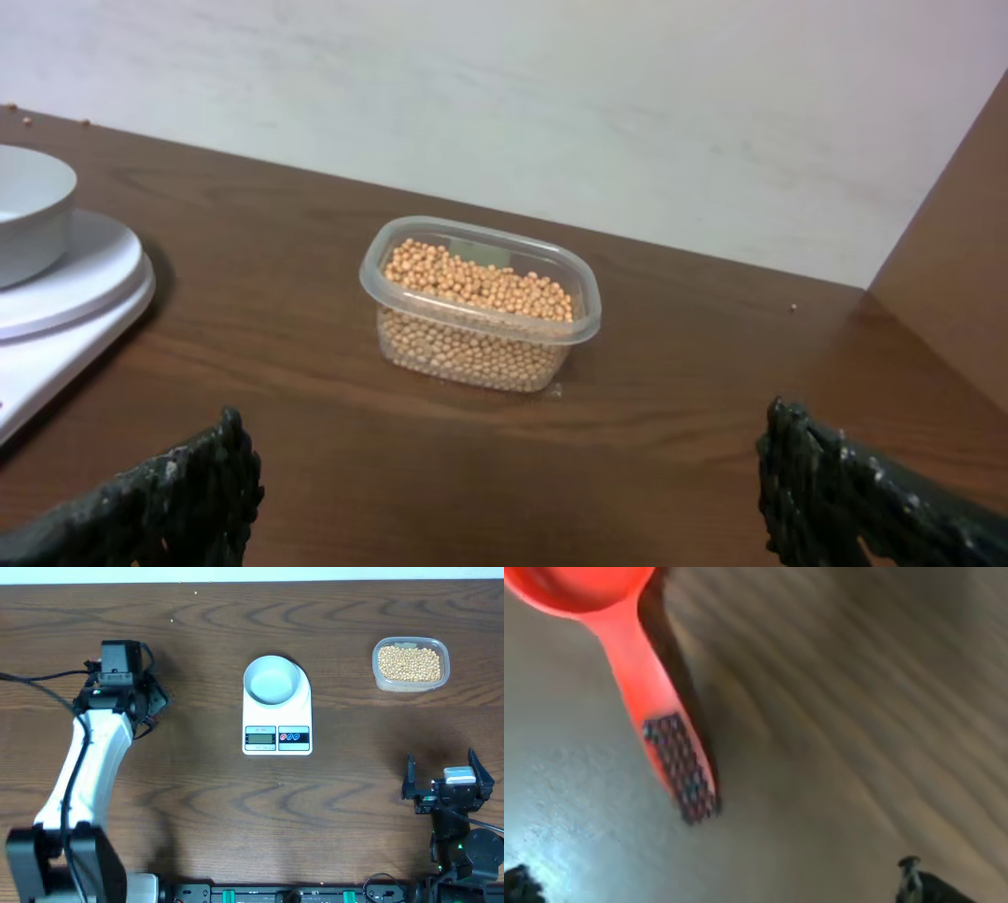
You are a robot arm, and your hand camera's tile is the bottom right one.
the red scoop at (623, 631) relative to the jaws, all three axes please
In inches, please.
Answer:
left: 1; up: 1; forward: 5
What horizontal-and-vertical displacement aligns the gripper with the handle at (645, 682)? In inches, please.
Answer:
left: 1; up: 0
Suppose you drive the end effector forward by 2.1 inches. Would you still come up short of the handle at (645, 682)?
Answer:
yes
